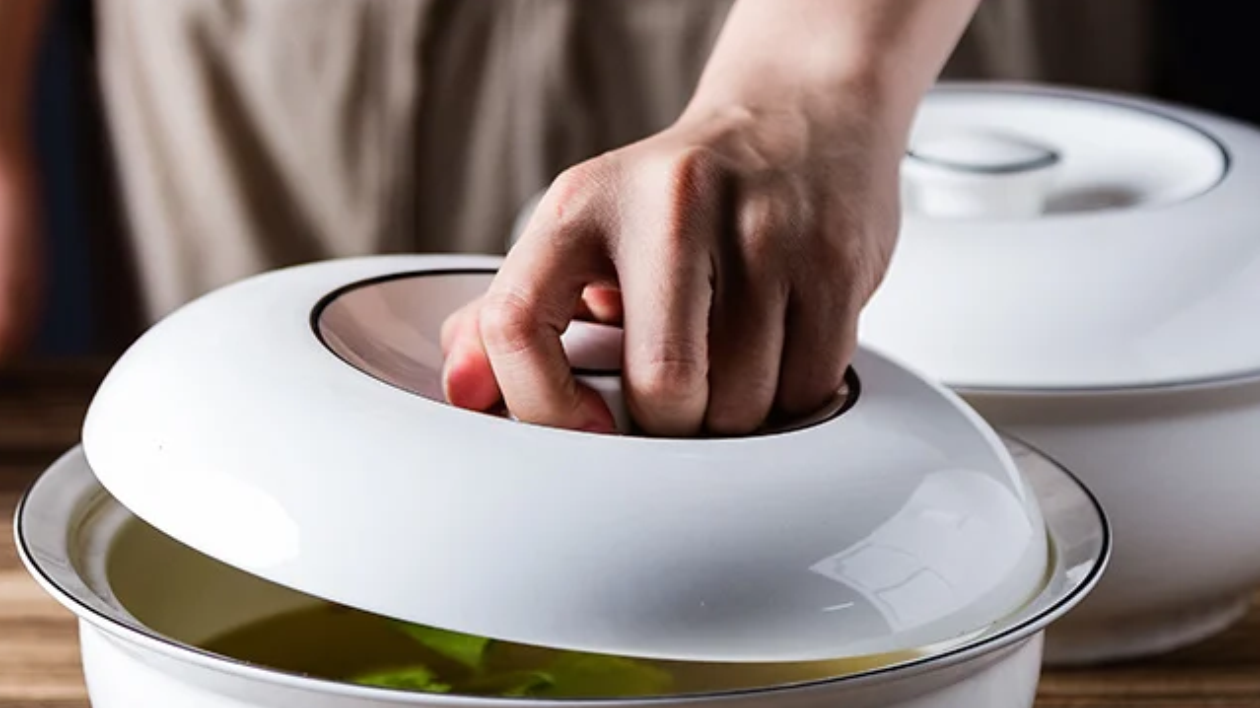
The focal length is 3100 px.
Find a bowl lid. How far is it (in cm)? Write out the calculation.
Location: (551, 509)
Opposite edges: (93, 407), (1048, 565)
Apparent size = sqrt((1048 - 93)^2 + (565 - 407)^2) = 968 px
True size ≈ 21.6 cm
Depth = focal length * true size / apparent size = 3100 * 21.6 / 968 = 69.2 cm
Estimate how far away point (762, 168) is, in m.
0.77
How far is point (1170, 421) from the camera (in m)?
0.88
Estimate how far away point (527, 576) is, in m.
0.66
